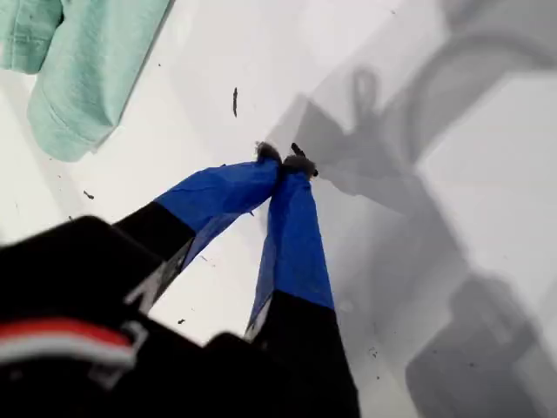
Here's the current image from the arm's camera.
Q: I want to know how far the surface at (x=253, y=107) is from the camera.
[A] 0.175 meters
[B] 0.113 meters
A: A
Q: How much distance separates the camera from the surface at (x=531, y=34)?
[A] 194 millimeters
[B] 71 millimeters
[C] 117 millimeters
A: C
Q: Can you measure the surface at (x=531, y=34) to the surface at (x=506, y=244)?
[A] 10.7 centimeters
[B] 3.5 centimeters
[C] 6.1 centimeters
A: C
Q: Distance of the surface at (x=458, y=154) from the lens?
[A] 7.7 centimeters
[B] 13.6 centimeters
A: B
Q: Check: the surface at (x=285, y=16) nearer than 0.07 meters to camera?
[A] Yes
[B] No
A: B
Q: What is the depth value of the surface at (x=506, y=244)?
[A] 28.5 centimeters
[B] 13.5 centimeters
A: B
